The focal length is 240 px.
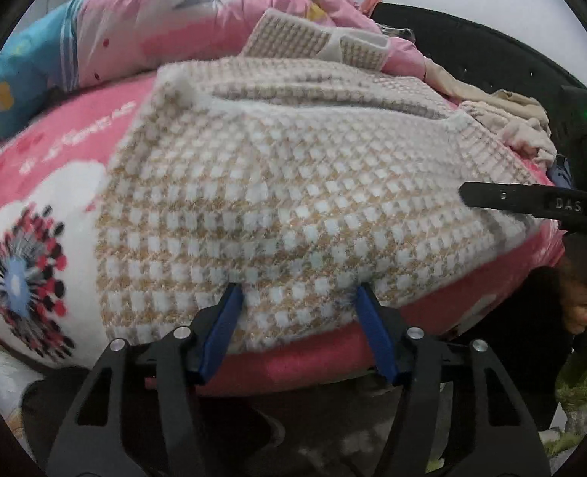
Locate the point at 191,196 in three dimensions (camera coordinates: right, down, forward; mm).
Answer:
(-54, -22, 115)

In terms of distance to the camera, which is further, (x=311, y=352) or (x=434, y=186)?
(x=434, y=186)

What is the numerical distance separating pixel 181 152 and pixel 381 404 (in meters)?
0.708

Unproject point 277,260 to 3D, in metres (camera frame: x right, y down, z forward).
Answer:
(-0.008, 0.011, 0.111)

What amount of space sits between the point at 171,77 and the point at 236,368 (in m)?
0.200

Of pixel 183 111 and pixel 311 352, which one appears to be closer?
pixel 311 352

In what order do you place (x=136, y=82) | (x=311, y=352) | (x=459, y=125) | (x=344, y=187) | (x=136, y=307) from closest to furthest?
(x=136, y=307) < (x=311, y=352) < (x=344, y=187) < (x=459, y=125) < (x=136, y=82)

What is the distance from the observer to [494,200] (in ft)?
0.390

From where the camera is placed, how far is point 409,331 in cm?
7.1

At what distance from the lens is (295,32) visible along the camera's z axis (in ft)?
0.859

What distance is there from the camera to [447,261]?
0.380 ft

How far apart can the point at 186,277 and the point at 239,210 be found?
0.138 ft

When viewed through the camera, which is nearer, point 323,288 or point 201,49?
point 323,288

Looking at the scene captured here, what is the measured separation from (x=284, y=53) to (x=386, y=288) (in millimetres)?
369

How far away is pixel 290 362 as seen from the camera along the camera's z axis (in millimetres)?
108

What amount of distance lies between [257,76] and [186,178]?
0.591 ft

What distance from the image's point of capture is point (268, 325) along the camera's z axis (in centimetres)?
10.1

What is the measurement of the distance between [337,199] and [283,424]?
1.906 feet

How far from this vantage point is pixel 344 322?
0.110 meters

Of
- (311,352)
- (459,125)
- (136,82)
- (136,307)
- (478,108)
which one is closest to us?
(136,307)

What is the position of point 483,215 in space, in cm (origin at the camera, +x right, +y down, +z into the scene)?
(14.7, -1.6, 13.7)

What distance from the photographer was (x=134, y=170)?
11.5 centimetres

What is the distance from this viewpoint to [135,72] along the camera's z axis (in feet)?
1.169
